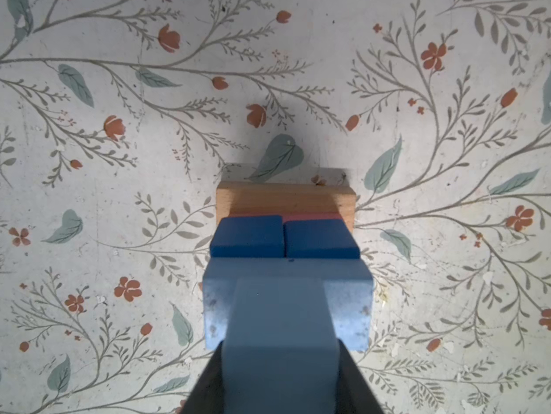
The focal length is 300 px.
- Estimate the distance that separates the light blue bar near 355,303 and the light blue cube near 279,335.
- ~40 mm
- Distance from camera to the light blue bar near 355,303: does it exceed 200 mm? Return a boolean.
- false
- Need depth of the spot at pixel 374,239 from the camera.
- ~182 mm
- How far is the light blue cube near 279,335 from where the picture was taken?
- ~78 mm
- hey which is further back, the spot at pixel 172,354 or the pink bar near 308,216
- the spot at pixel 172,354
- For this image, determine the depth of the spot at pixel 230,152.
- ~165 mm
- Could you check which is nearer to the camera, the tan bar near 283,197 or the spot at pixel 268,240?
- the spot at pixel 268,240
